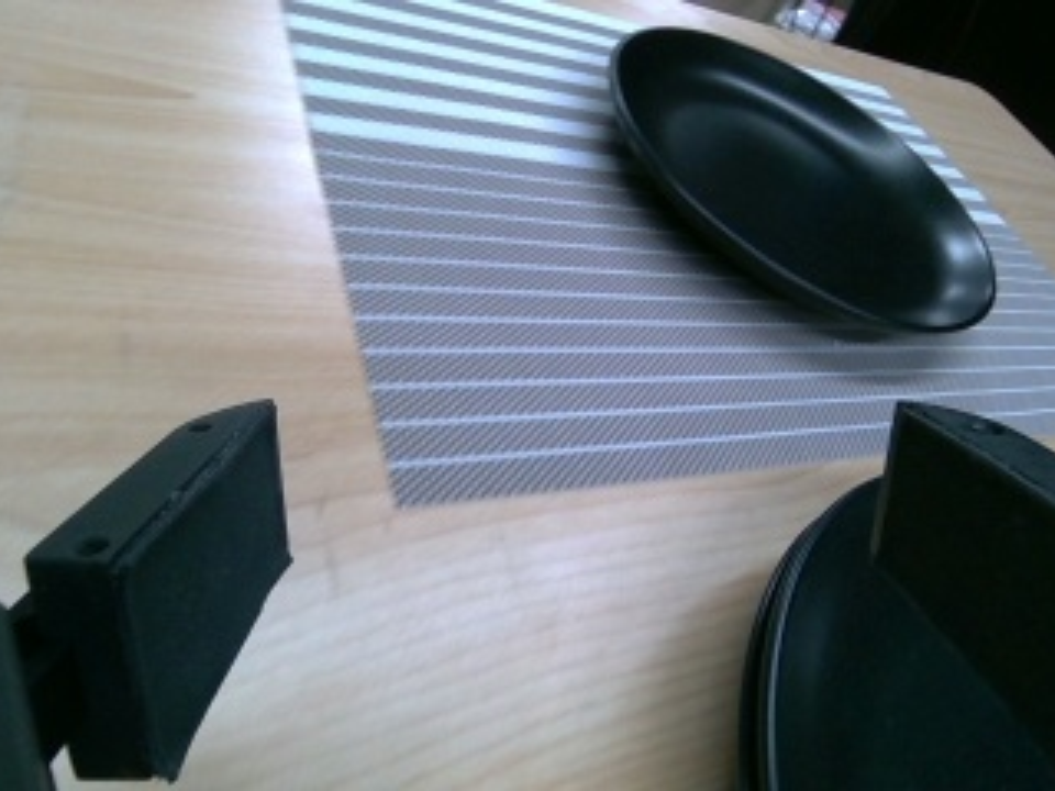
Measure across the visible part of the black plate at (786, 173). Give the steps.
Real span: about 20.5 cm
Edge pixels: (616, 48), (977, 319)
Apparent span = sqrt((977 - 616)^2 + (319 - 48)^2) = 451 px
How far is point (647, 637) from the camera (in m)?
0.190
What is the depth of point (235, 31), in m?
0.276
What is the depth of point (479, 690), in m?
0.166
